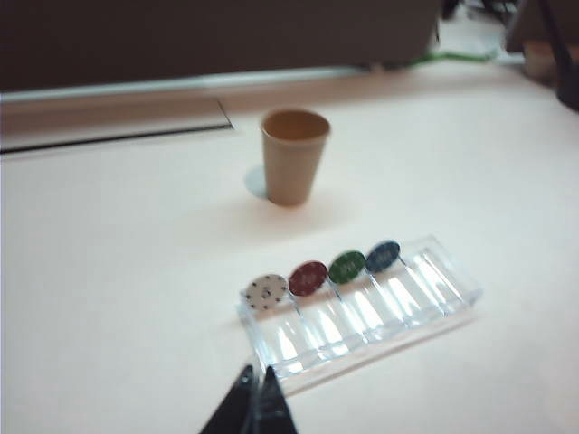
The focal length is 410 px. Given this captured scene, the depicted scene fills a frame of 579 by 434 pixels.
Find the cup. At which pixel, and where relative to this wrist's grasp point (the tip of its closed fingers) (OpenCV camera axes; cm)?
(294,156), offset (0.6, -9.9, 31.6)

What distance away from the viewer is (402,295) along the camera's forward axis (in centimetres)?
38.7

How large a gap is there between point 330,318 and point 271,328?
0.052 meters

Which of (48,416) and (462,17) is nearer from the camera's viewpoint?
(48,416)

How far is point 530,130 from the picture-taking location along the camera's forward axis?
0.667 metres

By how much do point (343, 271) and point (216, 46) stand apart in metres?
0.431

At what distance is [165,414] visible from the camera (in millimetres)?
288

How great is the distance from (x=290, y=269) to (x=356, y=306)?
7.2 cm

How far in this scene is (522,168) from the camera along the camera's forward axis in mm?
577

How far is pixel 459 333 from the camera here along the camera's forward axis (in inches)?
14.24

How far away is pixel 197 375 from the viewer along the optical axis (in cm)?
31.1

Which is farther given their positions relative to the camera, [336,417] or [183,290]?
[183,290]

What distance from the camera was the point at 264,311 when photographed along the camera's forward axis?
357 mm

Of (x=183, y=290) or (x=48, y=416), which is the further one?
(x=183, y=290)

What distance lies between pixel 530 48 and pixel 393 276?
0.709 metres

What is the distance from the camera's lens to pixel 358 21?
68.5 cm

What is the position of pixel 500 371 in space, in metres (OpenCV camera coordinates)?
(0.166, 0.125, 0.338)

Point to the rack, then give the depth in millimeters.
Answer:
(362, 312), 367 millimeters

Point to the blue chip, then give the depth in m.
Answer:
(382, 256), 0.391 m

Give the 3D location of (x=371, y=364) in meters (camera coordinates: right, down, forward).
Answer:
(0.060, 0.118, 0.331)
